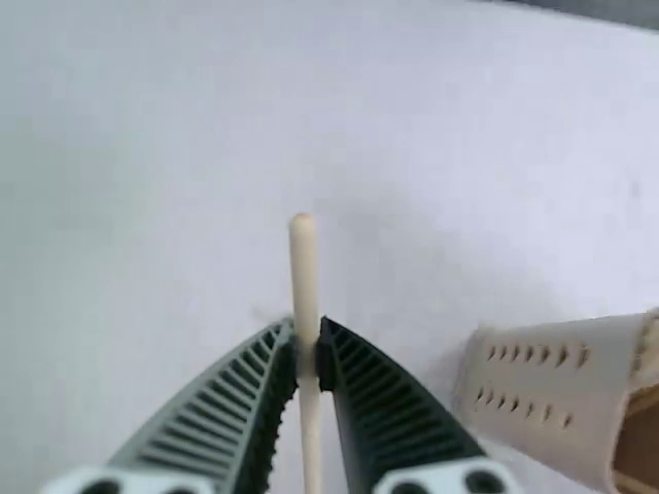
> In this picture, how far from the camera is the spot at pixel (84, 198), in inches? A rough figure will do. Number only.
12
> Which has the larger depth value, the spot at pixel (557, 214) or the spot at pixel (399, 401)?
spot at pixel (557, 214)
> Find the real distance, not the image one, between the spot at pixel (123, 133) and the spot at pixel (557, 214). (in inches) A rough figure will do. Number only.
12
> quick q: the spot at pixel (29, 206) under 5 in from the cam?
no
> What's the camera depth reading for the spot at pixel (123, 133), in inches? A rough figure will do. Number only.
12
> Tell me the distance between the camera and the spot at pixel (256, 49). (in inches) A rough figure will do. Number only.
13
> What depth would a depth sensor at the camera report for the spot at pixel (601, 437), in inches? A rough figure will do. Number only.
7
